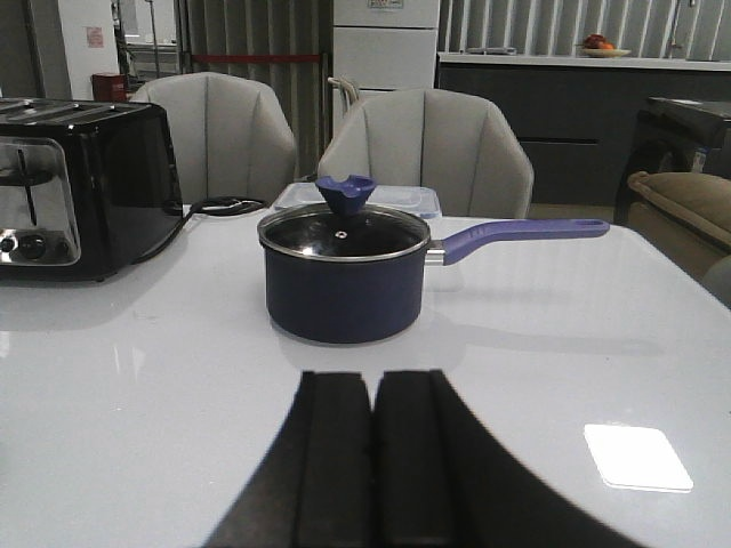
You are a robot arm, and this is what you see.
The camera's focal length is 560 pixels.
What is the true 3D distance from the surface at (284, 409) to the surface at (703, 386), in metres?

roughly 0.353 metres

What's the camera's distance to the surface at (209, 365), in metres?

Its depth is about 0.490 metres.

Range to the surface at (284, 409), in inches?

17.2 inches from the camera.

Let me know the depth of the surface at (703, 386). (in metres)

About 0.483 metres.

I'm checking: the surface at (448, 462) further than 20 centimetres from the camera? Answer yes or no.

no

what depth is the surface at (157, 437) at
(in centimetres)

Close to 40.2 centimetres.

